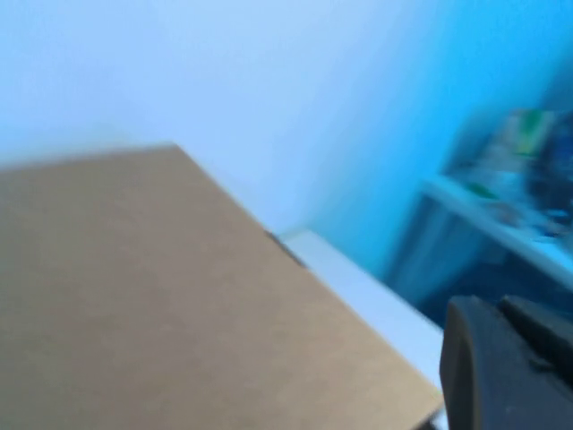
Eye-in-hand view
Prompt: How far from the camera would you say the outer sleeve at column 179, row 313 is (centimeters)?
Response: 38.3 centimeters or so.

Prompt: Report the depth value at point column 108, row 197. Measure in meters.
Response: 0.463 meters from the camera.

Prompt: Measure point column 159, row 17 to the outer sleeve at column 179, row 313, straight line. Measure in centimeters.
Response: The distance is about 27.4 centimeters.

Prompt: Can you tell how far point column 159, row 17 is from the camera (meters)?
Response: The depth is 0.493 meters.

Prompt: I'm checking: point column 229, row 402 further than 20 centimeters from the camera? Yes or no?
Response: yes

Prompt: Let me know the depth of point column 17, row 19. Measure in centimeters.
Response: Somewhere near 41.1 centimeters.

